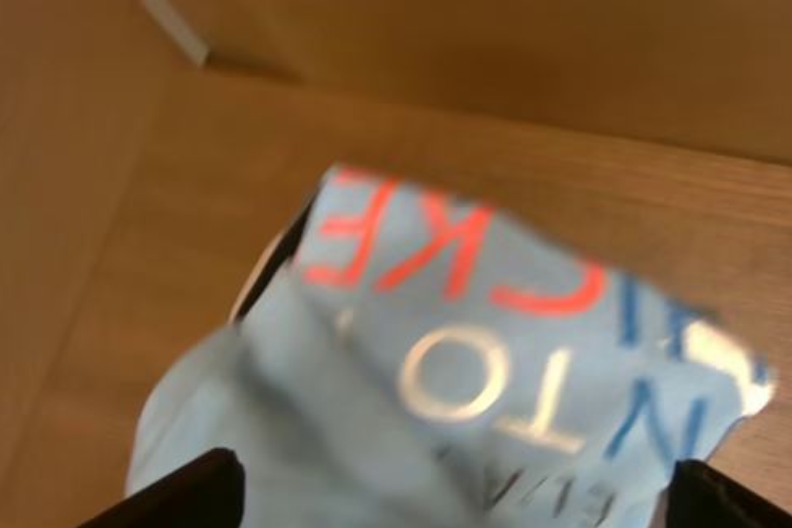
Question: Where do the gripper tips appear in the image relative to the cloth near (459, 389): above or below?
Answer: below

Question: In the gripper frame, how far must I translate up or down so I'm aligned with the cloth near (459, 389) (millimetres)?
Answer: 55 millimetres down

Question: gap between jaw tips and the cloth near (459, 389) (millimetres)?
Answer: 115 millimetres

